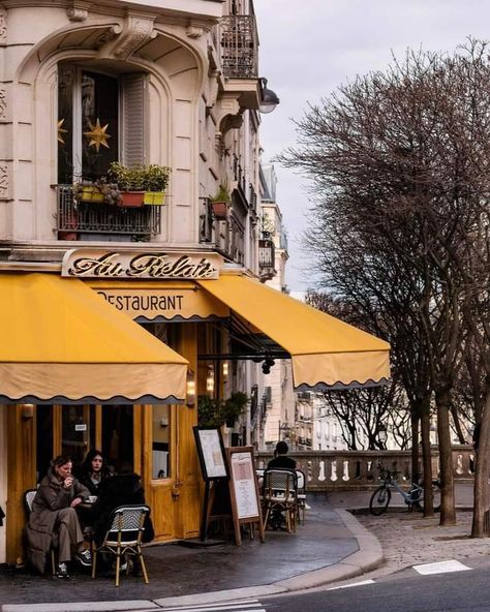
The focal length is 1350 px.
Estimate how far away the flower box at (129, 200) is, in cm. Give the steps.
Endpoints: (118, 199), (144, 199)
Physical span ≈ 35.2 cm
Span in the image = 144 − 118 = 26 px
Depth = focal length × physical span / span in the image = 1350 × 35.2 / 26 = 1827.7 cm
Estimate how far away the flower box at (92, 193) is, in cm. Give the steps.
Endpoints: (76, 192), (104, 194)
Physical span ≈ 37.9 cm
Span in the image = √((104 − 76)² + (194 − 192)²) = 28 px
Depth = focal length × physical span / span in the image = 1350 × 37.9 / 28 = 1827.3 cm
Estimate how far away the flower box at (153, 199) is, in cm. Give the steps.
Endpoints: (143, 198), (165, 198)
Physical span ≈ 30.2 cm
Span in the image = 165 − 143 = 22 px
Depth = focal length × physical span / span in the image = 1350 × 30.2 / 22 = 1853.2 cm
